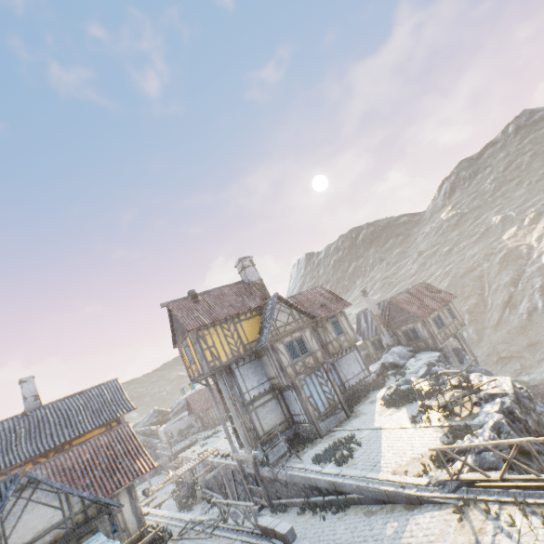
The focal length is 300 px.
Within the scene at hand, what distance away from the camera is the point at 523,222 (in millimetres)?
64527

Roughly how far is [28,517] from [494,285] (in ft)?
212

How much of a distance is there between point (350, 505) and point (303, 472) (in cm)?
335

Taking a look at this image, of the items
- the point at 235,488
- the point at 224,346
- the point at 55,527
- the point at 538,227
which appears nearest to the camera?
the point at 55,527

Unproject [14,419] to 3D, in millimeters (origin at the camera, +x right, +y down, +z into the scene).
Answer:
(-17396, 10071, 20470)

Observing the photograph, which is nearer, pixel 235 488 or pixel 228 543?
pixel 228 543

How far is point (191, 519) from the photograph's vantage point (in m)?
16.1

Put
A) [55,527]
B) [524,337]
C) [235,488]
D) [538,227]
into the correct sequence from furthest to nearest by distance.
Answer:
[538,227] > [524,337] > [235,488] > [55,527]

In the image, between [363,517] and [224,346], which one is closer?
[363,517]

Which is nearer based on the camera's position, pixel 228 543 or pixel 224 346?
pixel 228 543

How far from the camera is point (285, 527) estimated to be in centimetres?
1051

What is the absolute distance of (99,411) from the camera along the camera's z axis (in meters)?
22.4

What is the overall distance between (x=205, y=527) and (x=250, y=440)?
678 centimetres

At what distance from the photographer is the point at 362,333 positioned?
3564 centimetres

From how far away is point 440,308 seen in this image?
3040 centimetres

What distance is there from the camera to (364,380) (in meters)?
24.4

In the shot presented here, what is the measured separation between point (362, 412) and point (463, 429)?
9.14m

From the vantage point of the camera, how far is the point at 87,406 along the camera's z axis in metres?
22.4

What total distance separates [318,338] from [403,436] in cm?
926

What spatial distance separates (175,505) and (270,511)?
1838cm

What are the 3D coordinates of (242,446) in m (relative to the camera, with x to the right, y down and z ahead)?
(-2.18, 13.01, 21.90)

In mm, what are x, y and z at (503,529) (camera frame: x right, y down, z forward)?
(5606, 6255, 6958)

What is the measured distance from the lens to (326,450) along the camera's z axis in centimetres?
1625
